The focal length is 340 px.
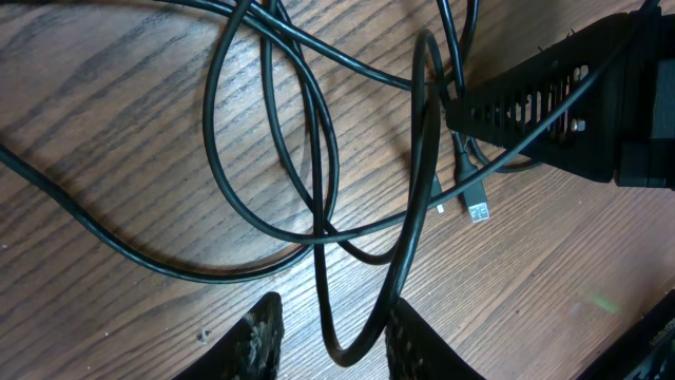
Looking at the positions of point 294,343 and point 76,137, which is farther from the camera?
point 294,343

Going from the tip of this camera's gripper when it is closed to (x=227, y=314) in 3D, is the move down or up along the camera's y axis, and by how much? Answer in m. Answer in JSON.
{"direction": "down", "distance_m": 0.034}

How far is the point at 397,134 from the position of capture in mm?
197

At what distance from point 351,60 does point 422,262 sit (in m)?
0.141

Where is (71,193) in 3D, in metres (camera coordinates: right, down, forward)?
(-0.113, 0.001, 0.143)

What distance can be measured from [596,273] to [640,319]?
0.145 metres

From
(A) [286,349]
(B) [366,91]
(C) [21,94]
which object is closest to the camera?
(C) [21,94]

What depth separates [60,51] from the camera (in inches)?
5.08

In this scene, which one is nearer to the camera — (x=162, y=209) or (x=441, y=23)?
(x=162, y=209)

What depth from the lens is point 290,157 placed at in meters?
0.174

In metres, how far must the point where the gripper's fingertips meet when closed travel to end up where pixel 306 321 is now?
0.125

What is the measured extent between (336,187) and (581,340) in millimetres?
349

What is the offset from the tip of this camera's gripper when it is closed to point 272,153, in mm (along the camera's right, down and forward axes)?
(-32, -52, 77)

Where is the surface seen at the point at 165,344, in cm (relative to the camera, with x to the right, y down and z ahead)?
(-9.1, 8.1, 17.9)

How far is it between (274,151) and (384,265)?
0.344ft

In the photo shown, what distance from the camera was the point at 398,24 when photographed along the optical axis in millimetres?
179

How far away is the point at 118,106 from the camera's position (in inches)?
5.56

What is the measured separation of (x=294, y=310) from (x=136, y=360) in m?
0.085

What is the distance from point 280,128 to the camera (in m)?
0.170

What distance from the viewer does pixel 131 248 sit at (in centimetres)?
15.8

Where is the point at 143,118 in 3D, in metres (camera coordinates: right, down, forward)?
(-0.083, -0.031, 0.146)

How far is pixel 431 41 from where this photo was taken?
0.187m

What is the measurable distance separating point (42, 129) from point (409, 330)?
0.155 meters

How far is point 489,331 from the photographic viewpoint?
0.290 m

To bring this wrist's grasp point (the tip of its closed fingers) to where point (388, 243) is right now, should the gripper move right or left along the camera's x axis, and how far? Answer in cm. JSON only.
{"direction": "right", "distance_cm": 3.3}

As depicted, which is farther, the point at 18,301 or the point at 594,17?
the point at 594,17

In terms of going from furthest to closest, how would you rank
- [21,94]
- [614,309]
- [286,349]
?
[614,309] > [286,349] > [21,94]
